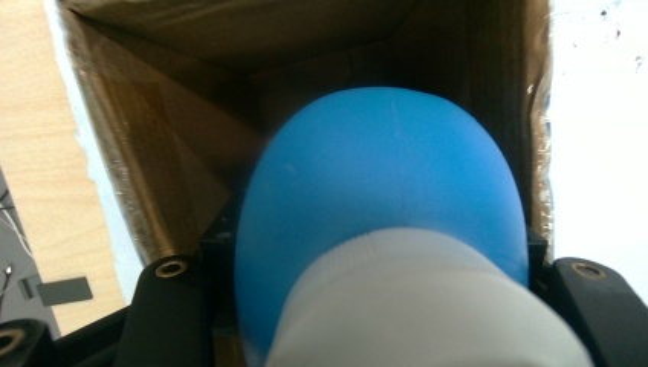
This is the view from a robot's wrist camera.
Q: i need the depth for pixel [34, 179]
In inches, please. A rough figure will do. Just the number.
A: 11
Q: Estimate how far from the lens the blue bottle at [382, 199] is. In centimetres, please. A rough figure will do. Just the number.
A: 8
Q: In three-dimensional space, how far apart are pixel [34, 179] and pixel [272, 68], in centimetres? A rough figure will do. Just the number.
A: 23
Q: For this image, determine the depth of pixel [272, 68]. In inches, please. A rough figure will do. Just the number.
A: 9
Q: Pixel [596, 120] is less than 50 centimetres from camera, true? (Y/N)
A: Y
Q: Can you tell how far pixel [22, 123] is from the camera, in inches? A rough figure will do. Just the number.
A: 10
